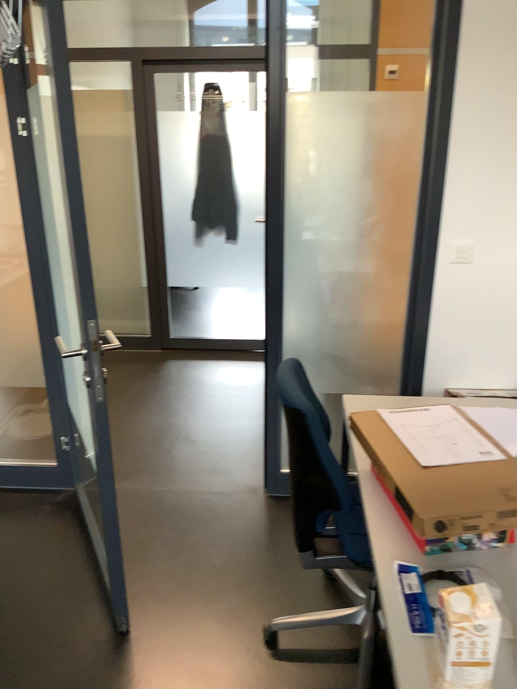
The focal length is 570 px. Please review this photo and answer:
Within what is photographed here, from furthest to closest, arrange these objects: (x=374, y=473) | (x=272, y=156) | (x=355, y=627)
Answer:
(x=272, y=156), (x=355, y=627), (x=374, y=473)

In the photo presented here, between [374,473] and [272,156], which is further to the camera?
[272,156]

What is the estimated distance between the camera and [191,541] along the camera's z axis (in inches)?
93.3

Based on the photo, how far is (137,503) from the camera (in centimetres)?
260

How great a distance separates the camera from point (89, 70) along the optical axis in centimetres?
393

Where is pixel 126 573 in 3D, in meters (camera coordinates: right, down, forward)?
(-0.50, 0.91, 2.19)

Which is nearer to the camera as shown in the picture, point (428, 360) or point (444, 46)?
point (444, 46)

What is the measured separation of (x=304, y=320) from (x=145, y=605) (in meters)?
1.28

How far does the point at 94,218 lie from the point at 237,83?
56.0 inches

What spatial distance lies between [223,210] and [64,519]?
248 cm

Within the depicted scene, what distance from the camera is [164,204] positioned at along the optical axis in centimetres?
414

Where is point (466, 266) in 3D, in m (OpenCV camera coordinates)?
(0.80, -0.27, 2.20)

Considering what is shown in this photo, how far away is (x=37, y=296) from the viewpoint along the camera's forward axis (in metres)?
2.44

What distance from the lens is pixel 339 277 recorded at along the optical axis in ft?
7.84

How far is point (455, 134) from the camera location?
6.69 feet

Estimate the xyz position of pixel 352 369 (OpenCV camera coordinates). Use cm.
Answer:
(41, 14, 248)

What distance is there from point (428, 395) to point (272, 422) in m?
0.69

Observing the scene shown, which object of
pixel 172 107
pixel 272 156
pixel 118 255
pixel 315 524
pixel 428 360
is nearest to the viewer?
pixel 315 524

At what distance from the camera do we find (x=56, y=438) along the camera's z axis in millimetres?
2668

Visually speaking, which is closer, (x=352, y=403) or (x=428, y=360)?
(x=352, y=403)

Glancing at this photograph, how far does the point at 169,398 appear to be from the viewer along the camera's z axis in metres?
3.66

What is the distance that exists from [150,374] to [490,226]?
2.59 m

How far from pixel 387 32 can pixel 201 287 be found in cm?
215
